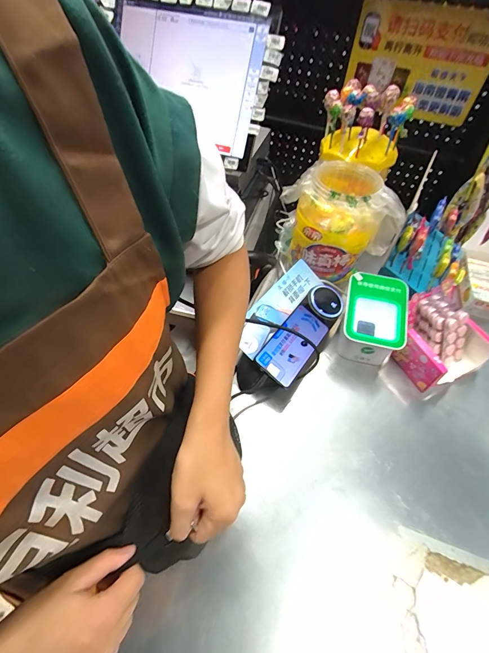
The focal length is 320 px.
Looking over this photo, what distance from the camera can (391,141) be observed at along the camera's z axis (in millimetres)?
638

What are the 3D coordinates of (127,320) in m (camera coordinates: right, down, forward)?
(-0.081, -0.004, 0.219)

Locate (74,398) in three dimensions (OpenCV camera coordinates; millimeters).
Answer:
(-110, 47, 205)

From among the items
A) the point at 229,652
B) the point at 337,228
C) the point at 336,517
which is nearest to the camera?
the point at 229,652

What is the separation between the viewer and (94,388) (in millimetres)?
215

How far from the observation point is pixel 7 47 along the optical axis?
0.482 ft

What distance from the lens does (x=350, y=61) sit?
32.55 inches

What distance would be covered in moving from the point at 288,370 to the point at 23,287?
40.5 cm

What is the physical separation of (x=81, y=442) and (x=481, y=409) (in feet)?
1.989

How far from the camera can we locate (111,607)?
254 mm

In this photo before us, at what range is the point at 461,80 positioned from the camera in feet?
2.481

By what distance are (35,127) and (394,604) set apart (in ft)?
1.871

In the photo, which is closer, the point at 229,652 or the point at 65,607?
the point at 65,607

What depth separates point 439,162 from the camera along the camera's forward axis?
2.661ft

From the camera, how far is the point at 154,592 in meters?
0.387

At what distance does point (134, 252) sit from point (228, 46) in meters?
0.620

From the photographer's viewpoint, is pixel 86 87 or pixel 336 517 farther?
pixel 336 517

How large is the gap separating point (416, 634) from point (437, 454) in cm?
22.5

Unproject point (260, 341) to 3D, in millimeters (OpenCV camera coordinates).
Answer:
(27, 25, 539)

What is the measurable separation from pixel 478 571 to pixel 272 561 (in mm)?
266

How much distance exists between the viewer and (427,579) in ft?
1.312

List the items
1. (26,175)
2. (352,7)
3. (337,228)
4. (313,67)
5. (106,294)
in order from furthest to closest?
(313,67) → (352,7) → (337,228) → (106,294) → (26,175)

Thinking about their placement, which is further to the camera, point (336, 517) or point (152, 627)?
point (336, 517)
